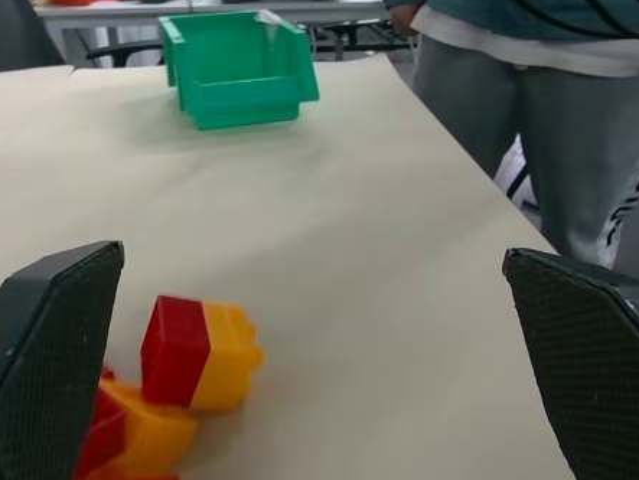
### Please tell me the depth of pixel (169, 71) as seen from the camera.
54.6 cm

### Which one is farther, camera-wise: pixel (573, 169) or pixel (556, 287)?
pixel (573, 169)

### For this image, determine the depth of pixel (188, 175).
40.5 cm

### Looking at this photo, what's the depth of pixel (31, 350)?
6.2 cm

